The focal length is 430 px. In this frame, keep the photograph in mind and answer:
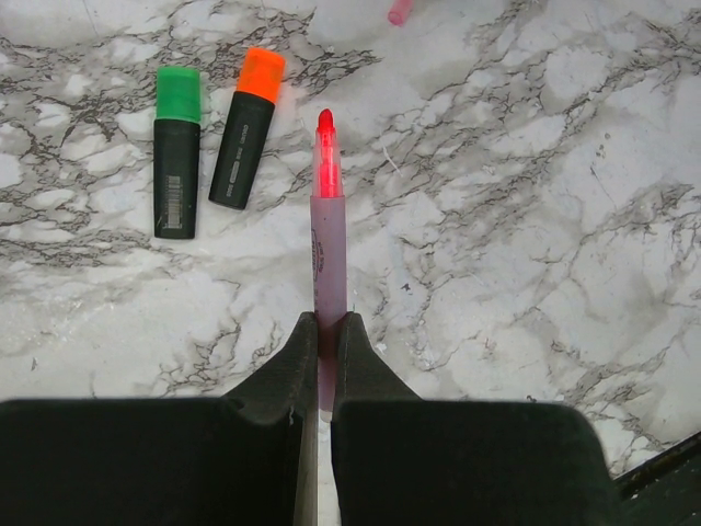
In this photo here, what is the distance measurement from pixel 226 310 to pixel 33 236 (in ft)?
0.401

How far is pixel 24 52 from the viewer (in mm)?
259

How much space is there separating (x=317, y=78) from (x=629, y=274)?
0.998 feet

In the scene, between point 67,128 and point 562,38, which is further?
point 562,38

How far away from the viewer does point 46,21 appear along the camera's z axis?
26.3 cm

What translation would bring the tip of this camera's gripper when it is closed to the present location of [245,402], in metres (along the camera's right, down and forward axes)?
(-0.012, 0.005, -0.074)

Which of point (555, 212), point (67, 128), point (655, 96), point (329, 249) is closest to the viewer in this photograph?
point (329, 249)

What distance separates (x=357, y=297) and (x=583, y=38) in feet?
0.974

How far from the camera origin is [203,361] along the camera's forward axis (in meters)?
0.278

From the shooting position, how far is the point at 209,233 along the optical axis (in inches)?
11.10

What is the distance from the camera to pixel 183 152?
26.6 cm

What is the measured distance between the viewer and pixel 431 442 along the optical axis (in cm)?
3.3

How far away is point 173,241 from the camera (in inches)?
10.87

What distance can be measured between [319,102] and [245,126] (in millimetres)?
59

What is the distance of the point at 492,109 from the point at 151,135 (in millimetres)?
252

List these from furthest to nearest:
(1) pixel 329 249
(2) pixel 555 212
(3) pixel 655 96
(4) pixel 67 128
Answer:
(3) pixel 655 96 → (2) pixel 555 212 → (4) pixel 67 128 → (1) pixel 329 249

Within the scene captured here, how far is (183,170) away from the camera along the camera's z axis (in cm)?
26.6

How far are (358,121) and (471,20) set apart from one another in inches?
5.11

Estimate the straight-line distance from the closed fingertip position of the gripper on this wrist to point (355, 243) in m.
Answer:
0.161

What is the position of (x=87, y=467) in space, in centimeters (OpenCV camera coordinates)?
(-2.0, 1.5, 3.2)

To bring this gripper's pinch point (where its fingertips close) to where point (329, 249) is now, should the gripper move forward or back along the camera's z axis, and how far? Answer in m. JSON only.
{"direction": "back", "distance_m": 0.019}

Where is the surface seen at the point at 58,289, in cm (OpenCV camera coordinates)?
(-18.0, 1.3, 25.9)

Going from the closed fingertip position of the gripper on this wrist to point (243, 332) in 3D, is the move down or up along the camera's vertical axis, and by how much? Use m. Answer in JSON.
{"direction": "down", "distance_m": 0.024}

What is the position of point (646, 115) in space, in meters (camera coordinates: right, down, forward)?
(0.260, -0.136, 0.377)

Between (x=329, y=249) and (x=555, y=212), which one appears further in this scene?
(x=555, y=212)

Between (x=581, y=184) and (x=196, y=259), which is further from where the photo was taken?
(x=581, y=184)

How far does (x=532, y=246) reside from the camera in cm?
34.3
